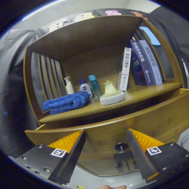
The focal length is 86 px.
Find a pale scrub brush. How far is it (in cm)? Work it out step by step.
Pixel: (111, 94)
Endpoints: (104, 92), (124, 99)
Span in pixels = sqrt((124 - 104)^2 + (99 - 92)^2) = 21 px
Actual span ≈ 6.0 cm
Distance from the camera = focal length * actual span / span in pixels = 86 * 6.0 / 21 = 24.6 cm
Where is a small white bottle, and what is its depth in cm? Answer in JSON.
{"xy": [85, 87], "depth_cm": 49.9}
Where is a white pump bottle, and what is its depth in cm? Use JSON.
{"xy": [69, 85], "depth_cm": 48.7}
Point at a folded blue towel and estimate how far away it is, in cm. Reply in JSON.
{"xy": [66, 102], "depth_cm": 27.1}
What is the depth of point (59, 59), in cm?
51.4
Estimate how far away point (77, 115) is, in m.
0.23
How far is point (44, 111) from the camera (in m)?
0.29
